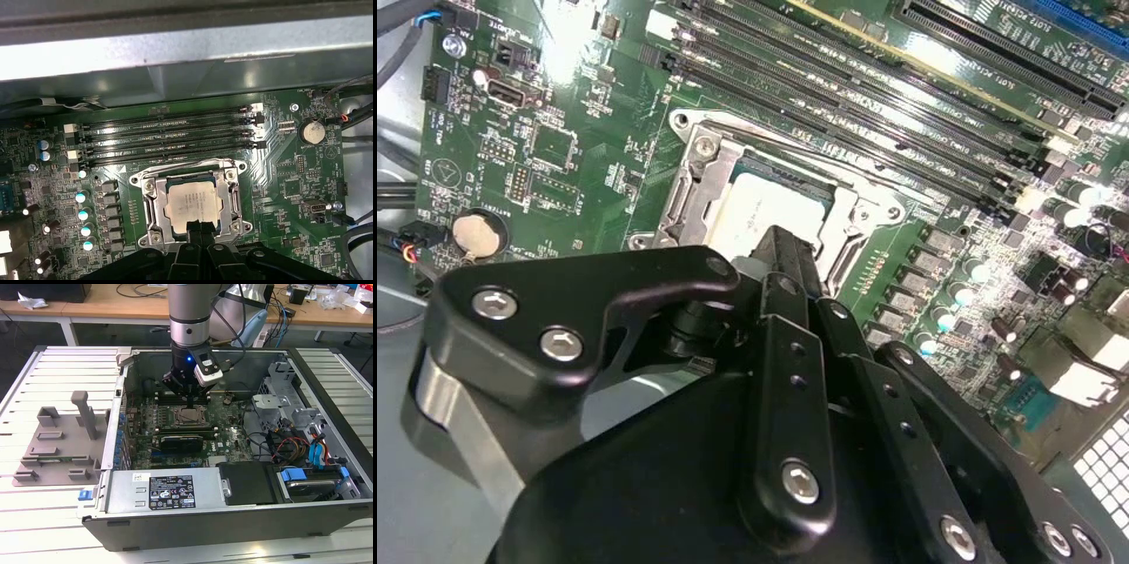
the cpu at (191,200) to pixel (157,75) dist: 121 millimetres.
the cpu at (191,200) distance to camera: 196 millimetres.
depth reading for pixel (311,171): 210 millimetres.
pixel (89,238) camera distance: 197 millimetres.
pixel (203,87) depth (from camera): 154 millimetres.
viewer distance to pixel (339,96): 222 millimetres.
pixel (353,211) compared to pixel (157,75), nearer: Pixel (157,75).
